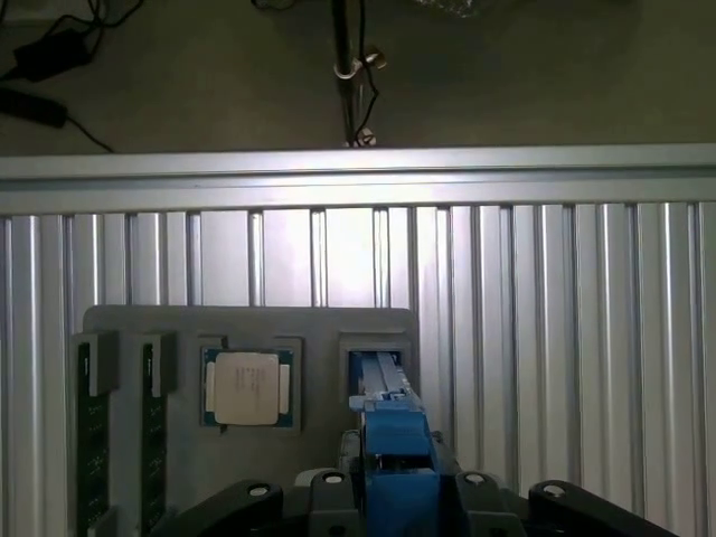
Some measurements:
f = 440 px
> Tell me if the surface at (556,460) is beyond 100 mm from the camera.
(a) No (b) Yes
(b)
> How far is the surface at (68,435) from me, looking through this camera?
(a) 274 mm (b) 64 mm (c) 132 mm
(a)
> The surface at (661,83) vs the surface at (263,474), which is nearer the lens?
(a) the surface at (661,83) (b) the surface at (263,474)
(b)
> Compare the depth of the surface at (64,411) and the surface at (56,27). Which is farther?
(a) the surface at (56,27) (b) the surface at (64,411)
(a)
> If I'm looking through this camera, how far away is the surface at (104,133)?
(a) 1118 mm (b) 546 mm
(a)
